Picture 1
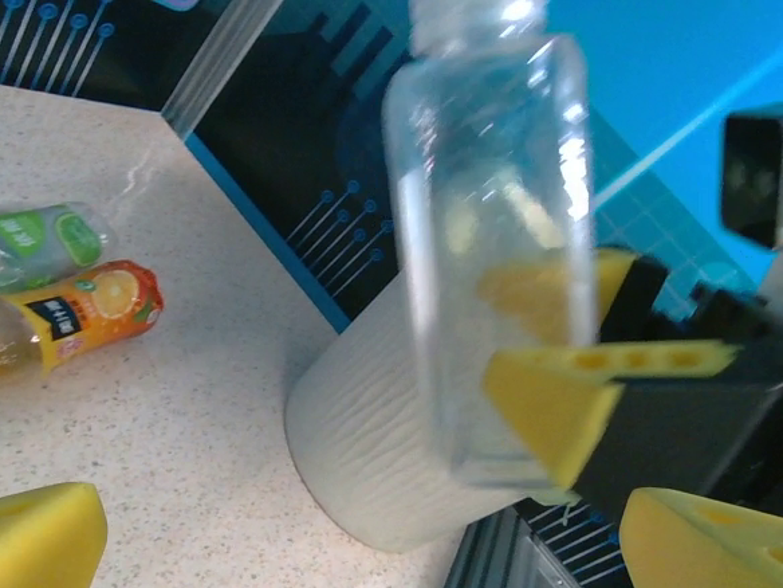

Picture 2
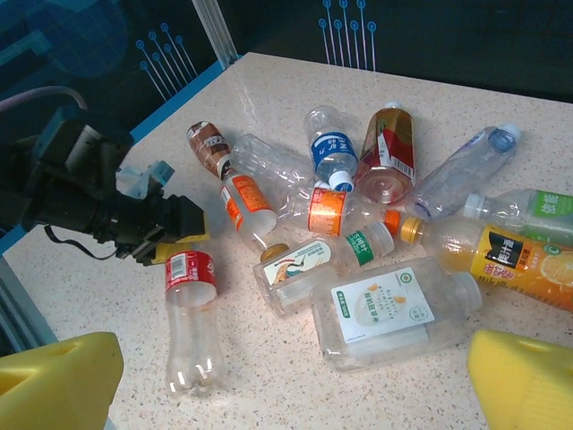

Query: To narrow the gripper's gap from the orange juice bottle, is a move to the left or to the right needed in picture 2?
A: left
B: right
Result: B
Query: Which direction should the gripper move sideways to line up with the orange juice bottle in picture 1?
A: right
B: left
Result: B
